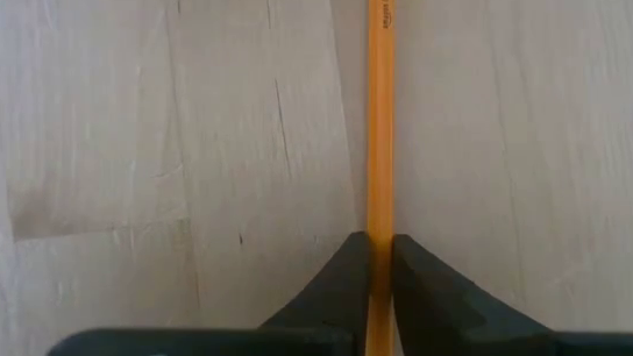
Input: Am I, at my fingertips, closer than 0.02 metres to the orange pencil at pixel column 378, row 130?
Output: no
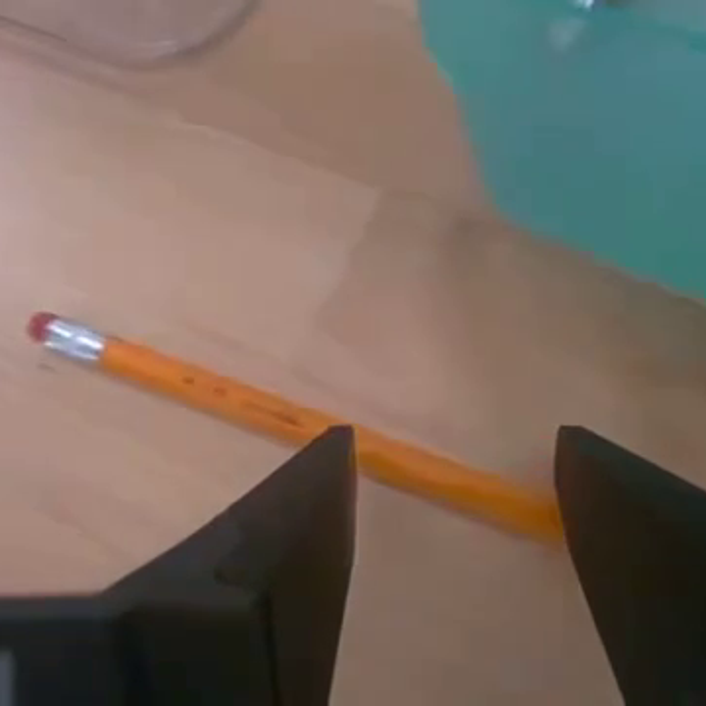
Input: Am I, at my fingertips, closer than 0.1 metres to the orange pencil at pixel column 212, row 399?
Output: yes
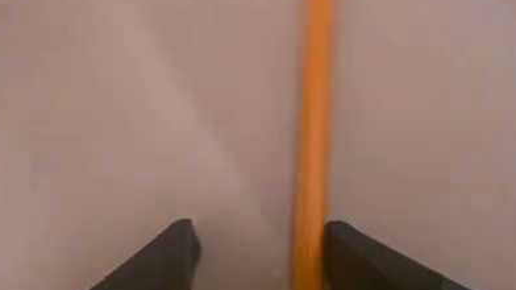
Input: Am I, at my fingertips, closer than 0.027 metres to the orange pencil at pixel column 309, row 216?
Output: yes
